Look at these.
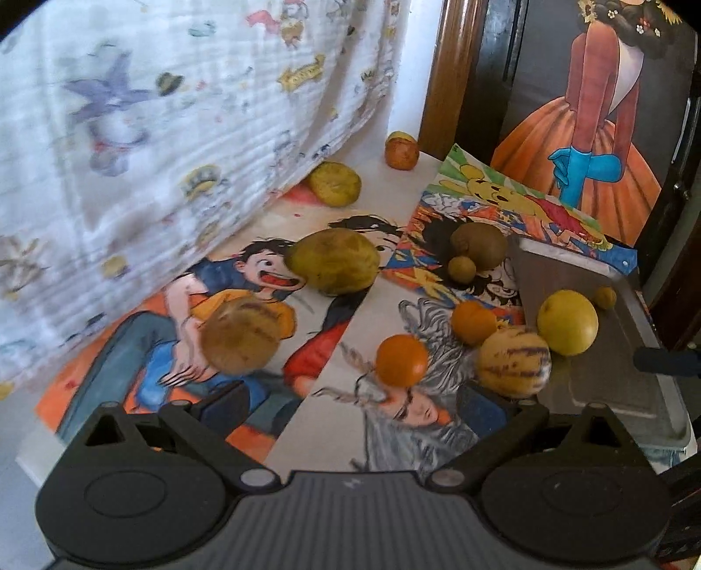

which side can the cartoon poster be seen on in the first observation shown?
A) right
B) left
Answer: A
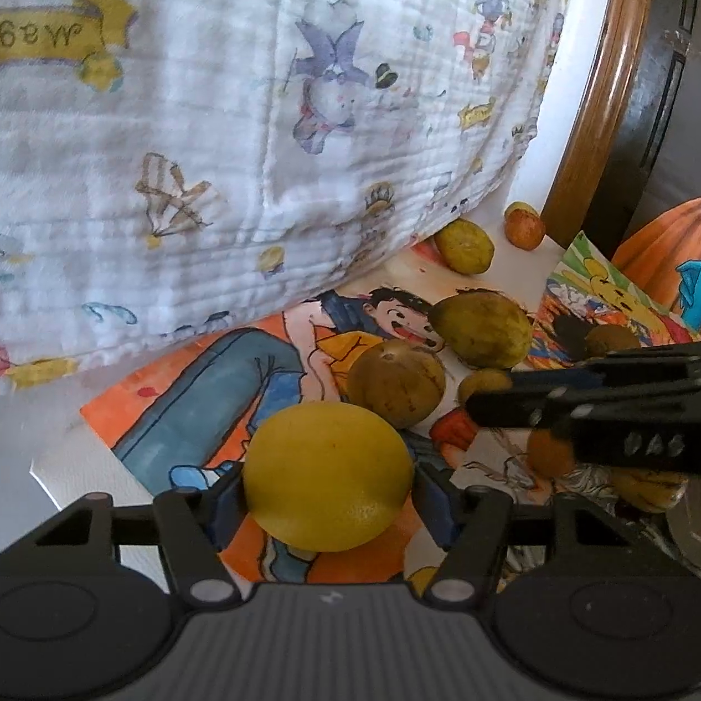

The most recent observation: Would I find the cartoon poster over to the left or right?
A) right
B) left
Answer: B
